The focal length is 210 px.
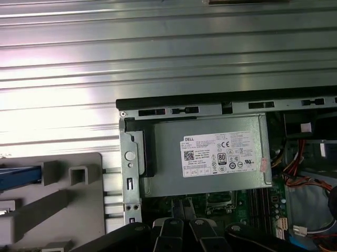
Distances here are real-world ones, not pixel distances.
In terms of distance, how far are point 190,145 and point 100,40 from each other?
287 millimetres

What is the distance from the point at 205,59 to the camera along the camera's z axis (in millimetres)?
384

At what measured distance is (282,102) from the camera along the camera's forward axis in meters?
0.21

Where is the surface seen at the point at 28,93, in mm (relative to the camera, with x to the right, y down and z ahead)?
(-254, -65, 375)

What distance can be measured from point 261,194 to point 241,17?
0.33m

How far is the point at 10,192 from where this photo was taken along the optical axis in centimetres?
35.2

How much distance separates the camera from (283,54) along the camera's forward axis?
0.39m

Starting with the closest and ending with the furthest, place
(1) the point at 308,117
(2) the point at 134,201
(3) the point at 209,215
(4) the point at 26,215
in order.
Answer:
(2) the point at 134,201, (1) the point at 308,117, (4) the point at 26,215, (3) the point at 209,215

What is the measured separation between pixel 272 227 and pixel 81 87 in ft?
1.36

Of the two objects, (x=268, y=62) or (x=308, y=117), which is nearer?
(x=308, y=117)

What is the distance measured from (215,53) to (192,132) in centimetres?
23.0

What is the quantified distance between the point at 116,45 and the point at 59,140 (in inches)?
7.96

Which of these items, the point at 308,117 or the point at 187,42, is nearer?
the point at 308,117

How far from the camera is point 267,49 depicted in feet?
1.27

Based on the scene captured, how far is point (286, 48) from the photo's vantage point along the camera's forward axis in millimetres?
388

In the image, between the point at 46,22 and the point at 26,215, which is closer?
the point at 26,215

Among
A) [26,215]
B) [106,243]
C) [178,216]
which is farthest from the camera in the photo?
[26,215]

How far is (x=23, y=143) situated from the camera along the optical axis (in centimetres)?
37.0

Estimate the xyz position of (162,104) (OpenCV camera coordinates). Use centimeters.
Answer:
(-0.6, -2.5, 20.8)

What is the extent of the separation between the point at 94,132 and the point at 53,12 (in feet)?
0.79

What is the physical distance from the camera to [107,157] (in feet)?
1.21

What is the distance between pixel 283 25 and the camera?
0.39m

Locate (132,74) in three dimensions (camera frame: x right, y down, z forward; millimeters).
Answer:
(-67, -100, 380)
